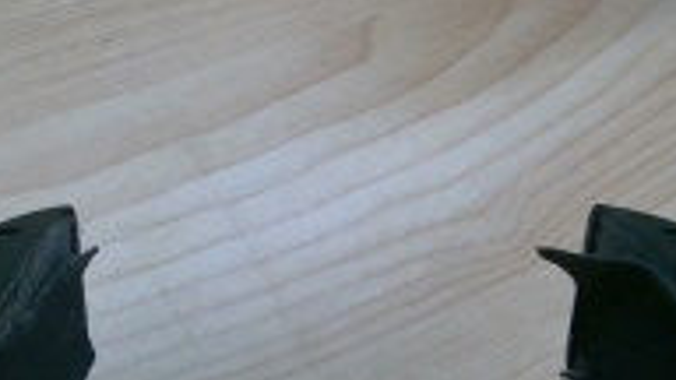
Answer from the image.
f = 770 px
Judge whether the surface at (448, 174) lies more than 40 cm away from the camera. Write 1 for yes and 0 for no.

0

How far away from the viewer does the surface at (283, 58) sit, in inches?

It's roughly 8.1 in from the lens.

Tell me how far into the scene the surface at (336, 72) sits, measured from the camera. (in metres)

Close to 0.207 m.

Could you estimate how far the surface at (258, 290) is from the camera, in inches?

6.5 in.

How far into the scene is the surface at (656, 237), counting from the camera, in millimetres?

94 mm or so.

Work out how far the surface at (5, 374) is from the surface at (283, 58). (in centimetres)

About 14.4 cm, straight-line.

